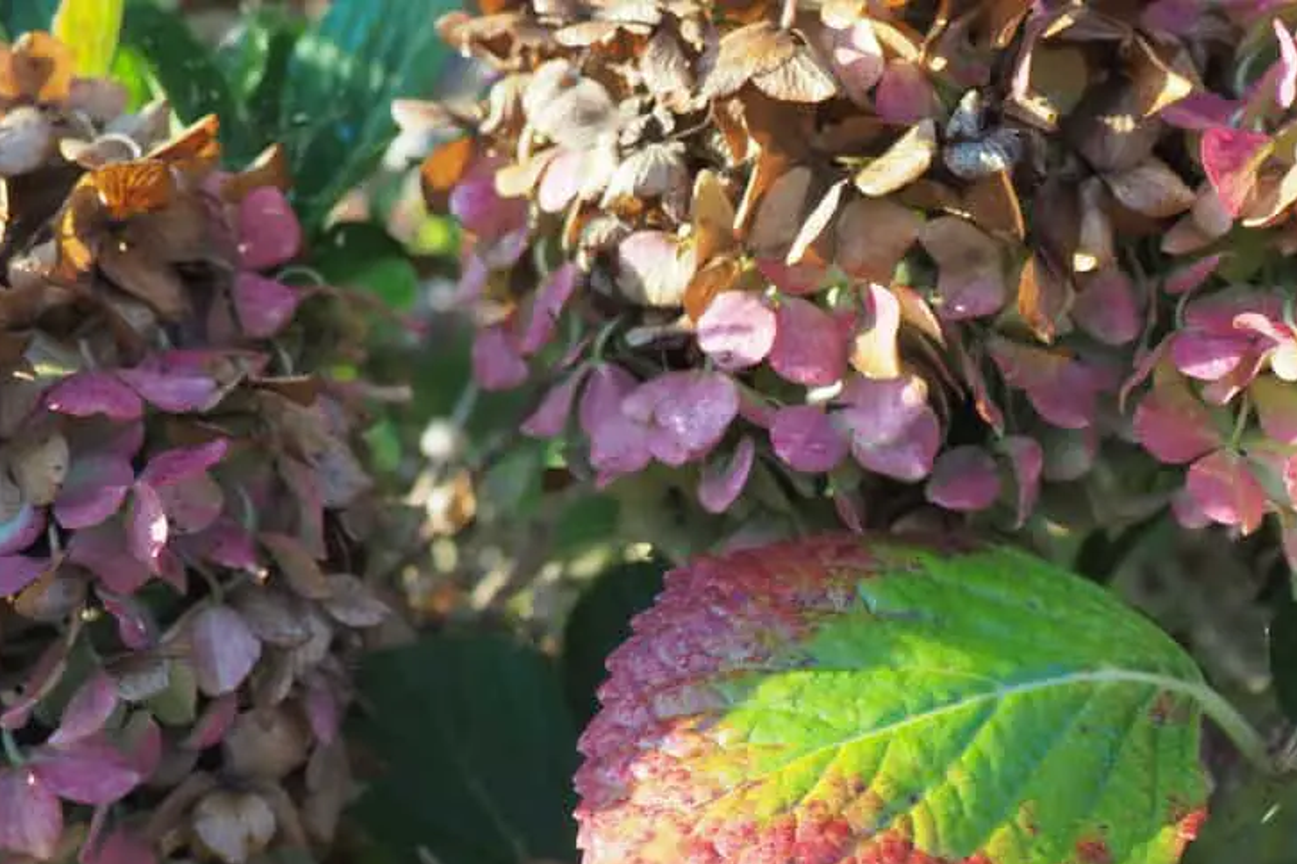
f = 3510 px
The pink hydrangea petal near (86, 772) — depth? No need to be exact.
56 centimetres

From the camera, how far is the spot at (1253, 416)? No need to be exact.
57 centimetres

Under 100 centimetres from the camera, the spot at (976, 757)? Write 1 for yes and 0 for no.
1

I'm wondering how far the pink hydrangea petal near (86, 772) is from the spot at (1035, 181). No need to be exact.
18 centimetres

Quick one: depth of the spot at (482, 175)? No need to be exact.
61 centimetres

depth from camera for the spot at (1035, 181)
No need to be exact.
56 centimetres

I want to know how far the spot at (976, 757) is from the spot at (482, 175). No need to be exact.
14 centimetres

